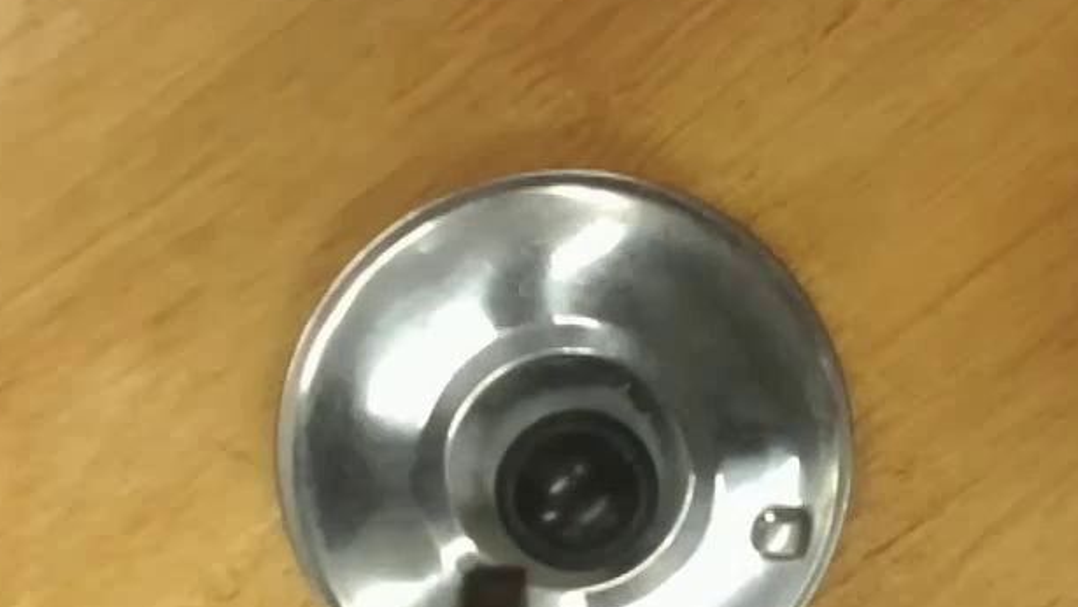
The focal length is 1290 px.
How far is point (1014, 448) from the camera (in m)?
0.23
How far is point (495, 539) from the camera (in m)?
0.20
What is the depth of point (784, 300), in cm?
21.2
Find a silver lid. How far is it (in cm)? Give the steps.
Pixel: (565, 406)
Opposite edges: (292, 369), (840, 523)
Size in pixels = √((840 − 292)² + (523 − 369)²) = 569 px
True size ≈ 9.5 cm
Depth = focal length × true size / size in pixels = 1290 × 9.5 / 569 = 21.5 cm
